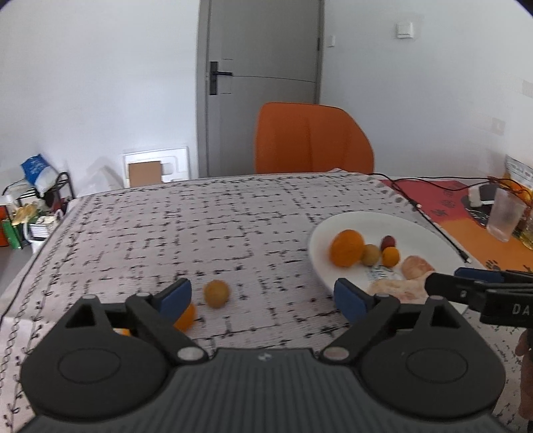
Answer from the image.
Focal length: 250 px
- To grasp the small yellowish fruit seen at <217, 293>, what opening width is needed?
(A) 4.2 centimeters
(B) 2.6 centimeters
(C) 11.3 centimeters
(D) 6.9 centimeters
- B
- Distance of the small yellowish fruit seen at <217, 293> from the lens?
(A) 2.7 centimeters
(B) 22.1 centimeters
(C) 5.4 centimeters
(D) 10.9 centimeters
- B
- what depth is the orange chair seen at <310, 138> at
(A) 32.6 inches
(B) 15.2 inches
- A
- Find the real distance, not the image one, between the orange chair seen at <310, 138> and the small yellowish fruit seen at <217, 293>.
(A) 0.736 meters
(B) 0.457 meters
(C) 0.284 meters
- A
